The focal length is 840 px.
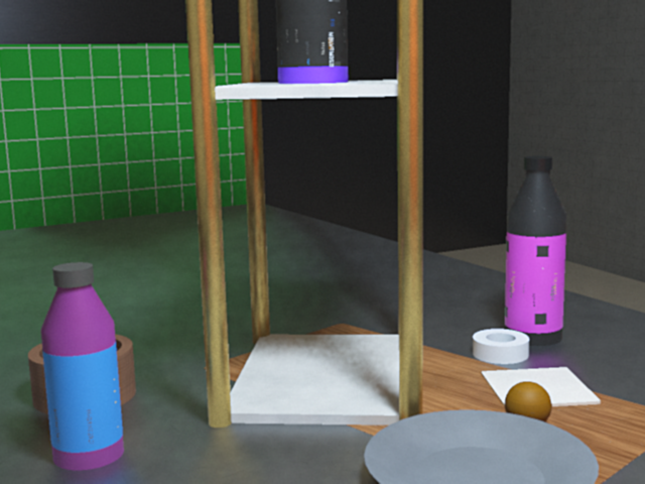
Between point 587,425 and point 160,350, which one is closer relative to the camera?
point 587,425

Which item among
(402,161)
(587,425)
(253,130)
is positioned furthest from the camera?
(253,130)

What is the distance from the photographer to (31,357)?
78.1 centimetres

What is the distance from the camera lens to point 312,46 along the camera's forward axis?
744mm

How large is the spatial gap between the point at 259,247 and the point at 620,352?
407 millimetres

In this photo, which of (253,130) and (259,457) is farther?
(253,130)

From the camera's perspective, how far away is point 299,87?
674 mm

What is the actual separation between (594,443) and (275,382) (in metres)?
0.297

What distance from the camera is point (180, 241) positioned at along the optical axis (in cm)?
154.1

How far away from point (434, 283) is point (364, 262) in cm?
17.2

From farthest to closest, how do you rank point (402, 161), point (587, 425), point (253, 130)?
point (253, 130) > point (587, 425) > point (402, 161)

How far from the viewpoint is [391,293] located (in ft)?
3.769

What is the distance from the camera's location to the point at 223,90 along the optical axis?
680mm

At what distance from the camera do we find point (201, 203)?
2.270ft

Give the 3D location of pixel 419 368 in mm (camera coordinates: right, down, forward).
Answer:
(82, 107, 706)

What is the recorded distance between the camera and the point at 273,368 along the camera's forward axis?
0.845 m

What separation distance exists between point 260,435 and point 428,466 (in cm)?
15.3

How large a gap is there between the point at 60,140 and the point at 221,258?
1134 millimetres

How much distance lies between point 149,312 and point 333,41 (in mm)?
495

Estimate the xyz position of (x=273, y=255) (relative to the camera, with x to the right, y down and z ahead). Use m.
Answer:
(-0.082, 0.023, 1.405)

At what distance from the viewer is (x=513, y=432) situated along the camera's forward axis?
676 mm

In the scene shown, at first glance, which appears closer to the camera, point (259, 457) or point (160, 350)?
point (259, 457)

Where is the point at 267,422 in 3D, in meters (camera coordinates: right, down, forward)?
(-0.048, 0.159, 0.736)
